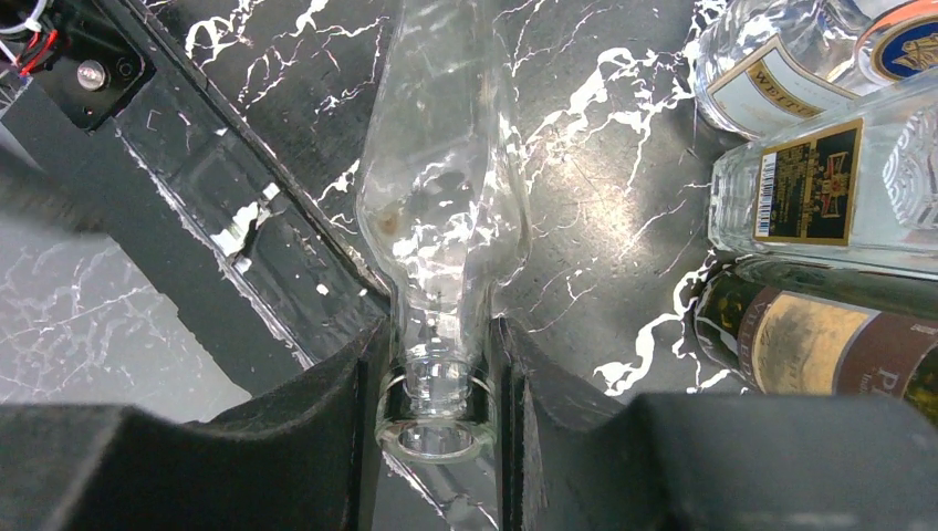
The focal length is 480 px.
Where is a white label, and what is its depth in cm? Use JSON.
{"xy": [767, 179], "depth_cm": 22.7}
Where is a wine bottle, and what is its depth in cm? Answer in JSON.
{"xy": [819, 331], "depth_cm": 17.8}
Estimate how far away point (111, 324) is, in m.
0.35
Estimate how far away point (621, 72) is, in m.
0.30
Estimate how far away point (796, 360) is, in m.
0.18
